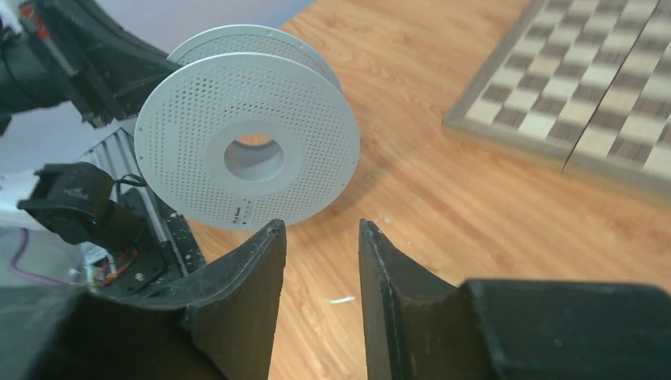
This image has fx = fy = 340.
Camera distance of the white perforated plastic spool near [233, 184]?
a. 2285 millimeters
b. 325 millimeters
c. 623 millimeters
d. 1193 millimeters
b
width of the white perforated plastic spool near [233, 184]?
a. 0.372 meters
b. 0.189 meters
b
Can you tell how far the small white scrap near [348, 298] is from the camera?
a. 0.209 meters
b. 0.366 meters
b
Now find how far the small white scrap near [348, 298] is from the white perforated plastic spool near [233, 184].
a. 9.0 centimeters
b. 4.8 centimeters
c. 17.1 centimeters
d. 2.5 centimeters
c
